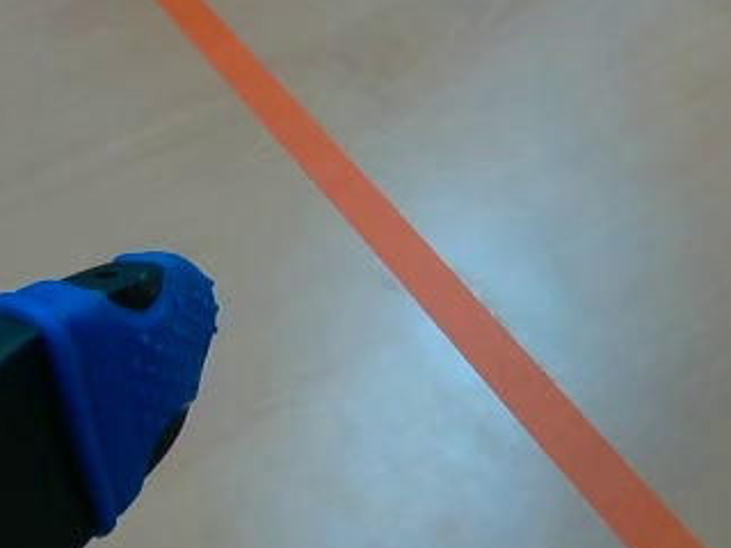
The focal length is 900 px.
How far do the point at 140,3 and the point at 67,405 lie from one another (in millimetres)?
417

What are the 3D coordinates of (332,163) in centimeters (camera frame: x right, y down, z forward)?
(-1.3, -4.8, 39.7)

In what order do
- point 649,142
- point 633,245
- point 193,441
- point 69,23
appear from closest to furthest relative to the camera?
point 193,441 < point 633,245 < point 649,142 < point 69,23

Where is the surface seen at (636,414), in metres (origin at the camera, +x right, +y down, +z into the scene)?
(0.096, 0.050, 0.311)

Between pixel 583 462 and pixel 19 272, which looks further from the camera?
pixel 19 272

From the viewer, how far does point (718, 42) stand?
1.417ft

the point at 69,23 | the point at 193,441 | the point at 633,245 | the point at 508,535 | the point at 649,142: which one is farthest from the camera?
the point at 69,23

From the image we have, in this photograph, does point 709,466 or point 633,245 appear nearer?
point 709,466

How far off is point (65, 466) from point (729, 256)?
1.020 feet

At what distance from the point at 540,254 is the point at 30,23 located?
0.29 m

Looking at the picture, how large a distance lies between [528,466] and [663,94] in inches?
8.03

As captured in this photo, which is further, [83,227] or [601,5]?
[601,5]

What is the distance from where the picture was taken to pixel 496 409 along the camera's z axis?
1.041 feet

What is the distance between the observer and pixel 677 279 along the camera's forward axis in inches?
13.61

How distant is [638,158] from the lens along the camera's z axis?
0.39 m

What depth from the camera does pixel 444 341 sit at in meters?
0.34

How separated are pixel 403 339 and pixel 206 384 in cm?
7.3

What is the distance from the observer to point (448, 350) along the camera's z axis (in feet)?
1.09

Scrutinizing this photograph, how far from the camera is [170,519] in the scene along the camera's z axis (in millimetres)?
304

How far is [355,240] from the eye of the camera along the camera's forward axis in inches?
14.52

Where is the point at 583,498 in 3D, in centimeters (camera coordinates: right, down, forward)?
(7.3, 7.5, 29.4)

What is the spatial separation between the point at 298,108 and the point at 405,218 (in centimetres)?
8.4

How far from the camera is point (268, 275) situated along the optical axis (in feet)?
1.19
